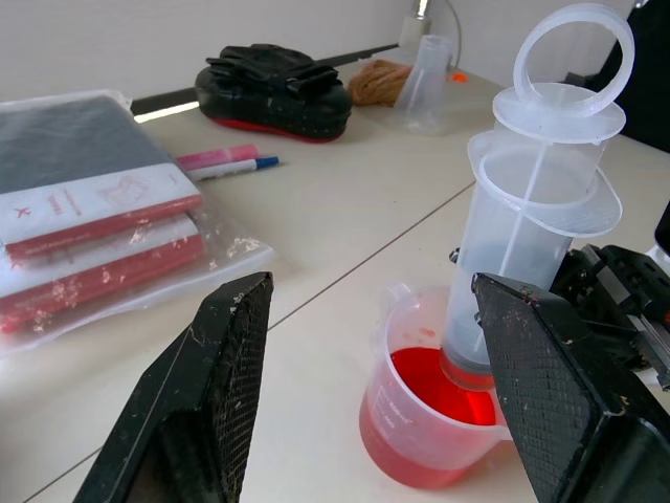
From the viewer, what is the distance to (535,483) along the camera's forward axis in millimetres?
71

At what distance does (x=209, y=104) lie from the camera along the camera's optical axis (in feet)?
1.904

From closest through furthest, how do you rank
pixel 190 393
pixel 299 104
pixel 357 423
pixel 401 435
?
pixel 190 393, pixel 401 435, pixel 357 423, pixel 299 104

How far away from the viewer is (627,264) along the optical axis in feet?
0.596

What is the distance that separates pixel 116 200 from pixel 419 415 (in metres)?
0.301

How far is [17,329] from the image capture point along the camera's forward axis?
31.7 cm

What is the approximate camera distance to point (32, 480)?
25.3 cm

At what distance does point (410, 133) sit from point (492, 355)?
59.1cm

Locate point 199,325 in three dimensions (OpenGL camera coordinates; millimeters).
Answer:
(-23, -13, -72)

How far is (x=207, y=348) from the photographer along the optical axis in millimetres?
67

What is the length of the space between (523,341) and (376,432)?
0.212 m

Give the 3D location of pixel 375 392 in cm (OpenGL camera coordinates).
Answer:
(2.8, -8.7, -25.5)

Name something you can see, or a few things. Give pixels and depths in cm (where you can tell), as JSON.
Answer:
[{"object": "red liquid", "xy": [429, 383]}, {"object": "plunger ring", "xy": [575, 50]}, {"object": "wider cup", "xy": [419, 420], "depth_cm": 22.2}]

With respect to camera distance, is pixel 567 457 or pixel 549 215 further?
pixel 549 215

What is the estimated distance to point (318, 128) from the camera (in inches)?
22.31

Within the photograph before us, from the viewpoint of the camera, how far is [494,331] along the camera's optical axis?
0.300ft

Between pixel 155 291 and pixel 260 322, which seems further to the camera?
pixel 155 291

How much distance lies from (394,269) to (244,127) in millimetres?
315
